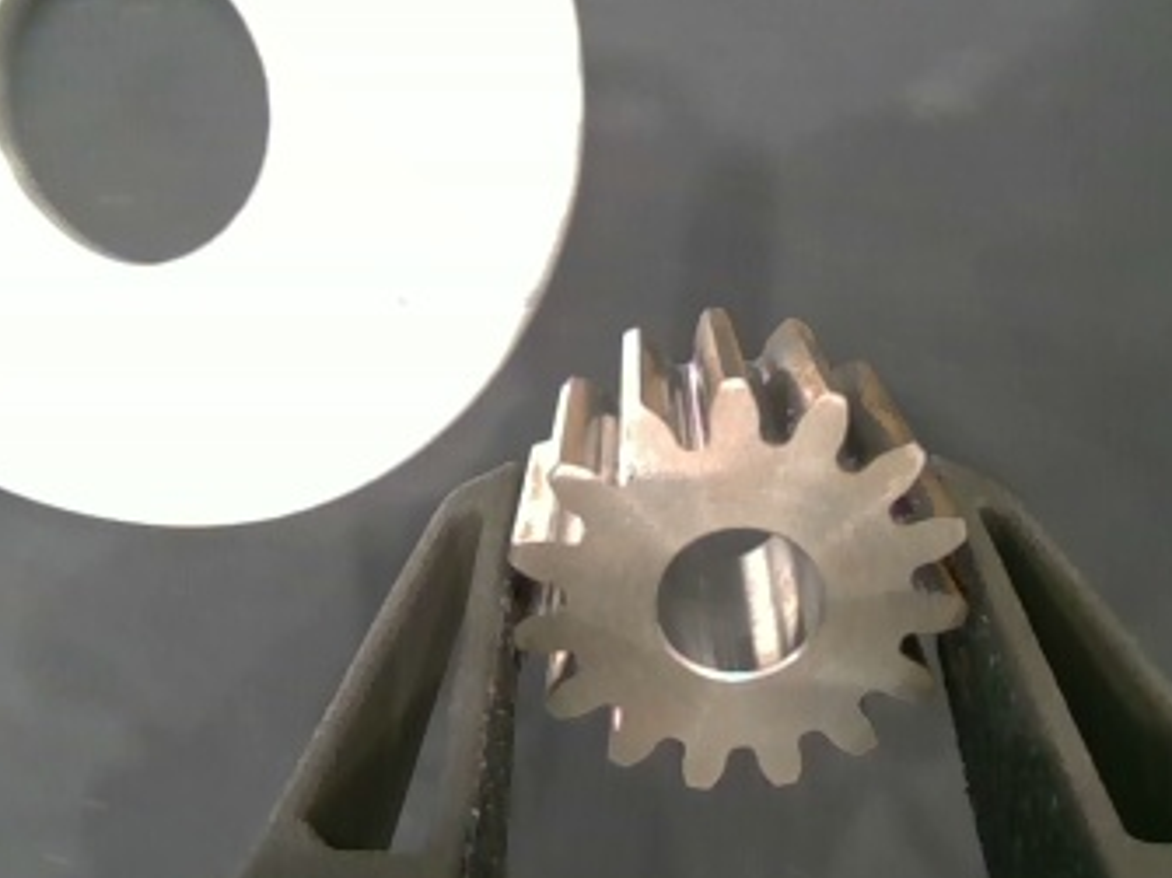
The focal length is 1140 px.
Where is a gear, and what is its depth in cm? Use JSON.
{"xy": [750, 617], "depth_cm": 11.2}
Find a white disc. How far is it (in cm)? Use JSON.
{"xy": [204, 390], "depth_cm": 19.1}
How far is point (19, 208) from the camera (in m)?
0.186
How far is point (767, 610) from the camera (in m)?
0.111
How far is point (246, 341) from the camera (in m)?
0.188
